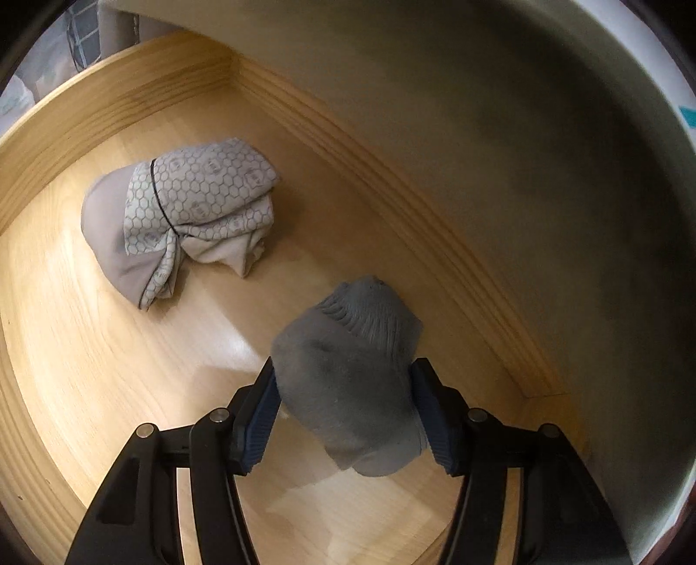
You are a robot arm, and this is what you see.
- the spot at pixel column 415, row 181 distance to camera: 12.7 centimetres
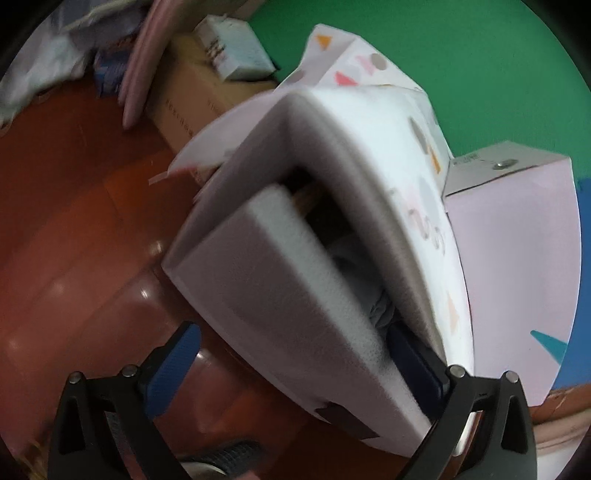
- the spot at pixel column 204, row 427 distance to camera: 38.6 centimetres
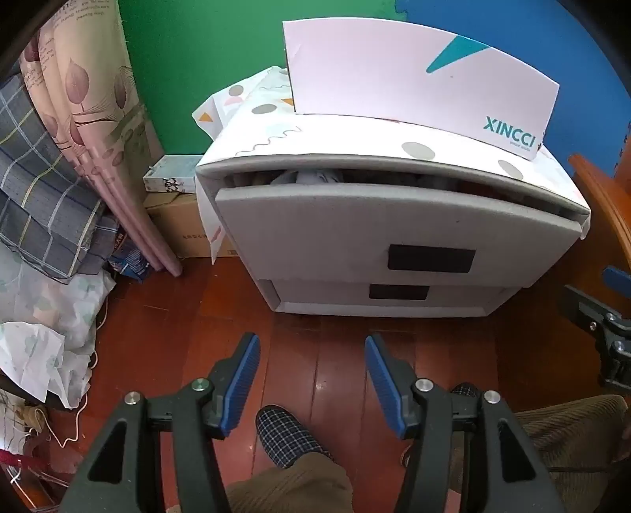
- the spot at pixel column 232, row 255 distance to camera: 72.3 centimetres
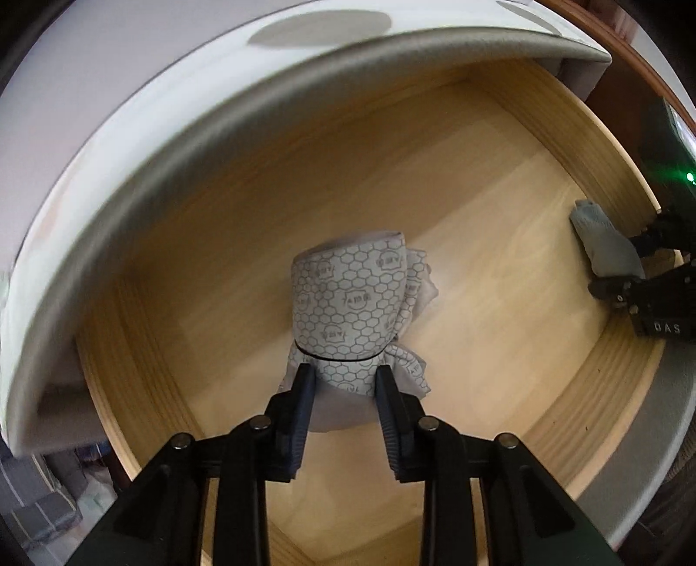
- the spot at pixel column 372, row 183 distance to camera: 20.1 centimetres
